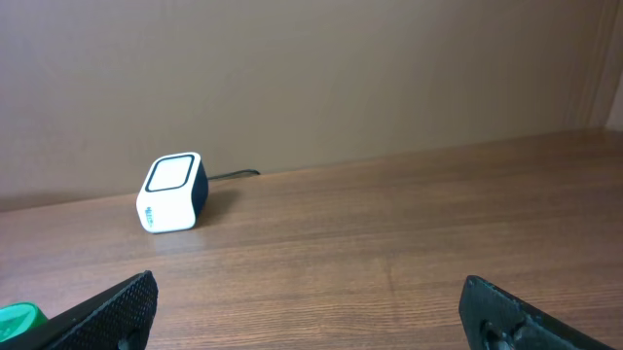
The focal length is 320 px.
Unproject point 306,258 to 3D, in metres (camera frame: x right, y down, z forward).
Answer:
(-0.003, 0.104, 0.388)

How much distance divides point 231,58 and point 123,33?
18.4 cm

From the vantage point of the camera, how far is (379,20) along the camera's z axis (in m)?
0.52

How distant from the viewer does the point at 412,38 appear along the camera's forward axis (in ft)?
1.73

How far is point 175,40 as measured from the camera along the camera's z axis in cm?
53.2

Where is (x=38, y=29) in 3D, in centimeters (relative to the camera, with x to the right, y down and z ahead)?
(-45.5, -24.3, 52.8)

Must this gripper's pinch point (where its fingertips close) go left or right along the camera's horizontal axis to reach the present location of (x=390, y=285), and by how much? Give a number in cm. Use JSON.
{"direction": "right", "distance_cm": 8.5}

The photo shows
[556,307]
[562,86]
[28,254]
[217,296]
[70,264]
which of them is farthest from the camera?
[562,86]

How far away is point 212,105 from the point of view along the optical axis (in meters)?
0.58

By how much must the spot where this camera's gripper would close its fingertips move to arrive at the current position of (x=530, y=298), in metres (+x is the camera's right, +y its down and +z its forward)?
(0.202, 0.080, 0.191)

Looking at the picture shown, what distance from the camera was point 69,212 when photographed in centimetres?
62.5

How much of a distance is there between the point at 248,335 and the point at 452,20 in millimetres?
546

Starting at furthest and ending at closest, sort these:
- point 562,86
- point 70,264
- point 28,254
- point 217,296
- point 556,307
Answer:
point 562,86, point 28,254, point 70,264, point 217,296, point 556,307

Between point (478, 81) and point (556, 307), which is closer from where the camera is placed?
point (556, 307)

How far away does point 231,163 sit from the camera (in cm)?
63.7

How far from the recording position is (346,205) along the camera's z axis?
1.583 feet

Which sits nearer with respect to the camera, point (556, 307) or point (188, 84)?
point (556, 307)

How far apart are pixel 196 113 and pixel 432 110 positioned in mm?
440

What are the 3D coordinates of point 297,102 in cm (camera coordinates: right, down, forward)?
(-2.1, -13.0, 57.8)

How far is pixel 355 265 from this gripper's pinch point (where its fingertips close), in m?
0.28

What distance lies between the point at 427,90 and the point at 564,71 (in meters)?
0.24

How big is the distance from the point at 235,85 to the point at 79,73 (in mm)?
279

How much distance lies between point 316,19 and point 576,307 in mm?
494

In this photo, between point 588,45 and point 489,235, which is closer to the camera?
point 489,235

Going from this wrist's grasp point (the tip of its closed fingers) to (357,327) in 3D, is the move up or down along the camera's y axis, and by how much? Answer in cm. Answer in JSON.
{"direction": "down", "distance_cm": 10.6}

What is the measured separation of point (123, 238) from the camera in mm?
501

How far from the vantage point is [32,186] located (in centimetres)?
66.6
